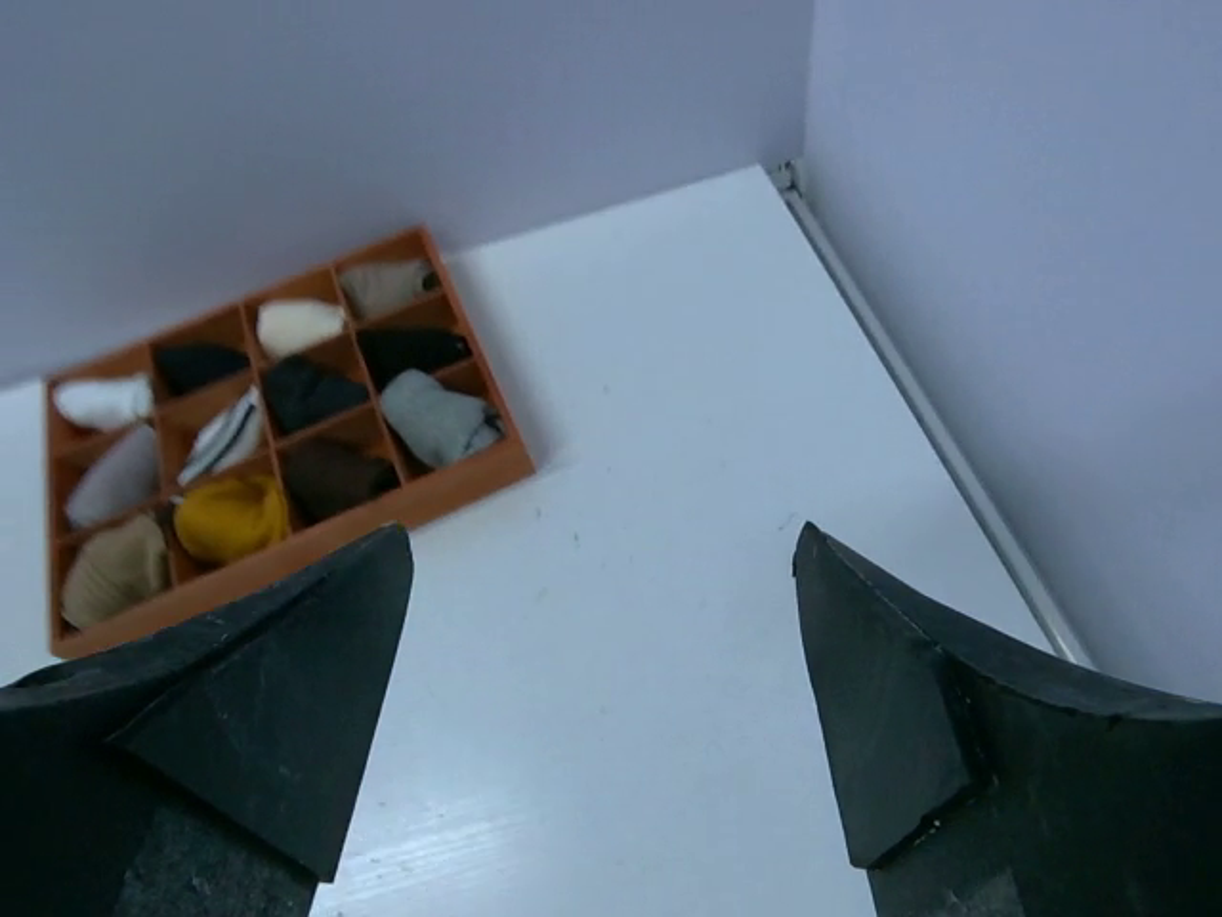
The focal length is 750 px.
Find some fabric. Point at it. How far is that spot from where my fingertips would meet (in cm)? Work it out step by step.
Where the fingertips would meet: pixel (599, 547), depth ≈ 14.9 cm
Fabric: pixel (443, 425), depth ≈ 53.5 cm
Forward = object depth - fingertip depth = 53.5 - 14.9 = 38.6 cm
Right of the fingertips ≈ -12.5 cm
Down from the fingertips ≈ -3.9 cm
Total distance = √(forward² + right² + down²) = √(38.6² + (-12.5)² + (-3.9)²) = 40.8 cm
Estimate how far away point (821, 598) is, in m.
0.127
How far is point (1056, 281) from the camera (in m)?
0.410
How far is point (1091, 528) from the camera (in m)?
0.444
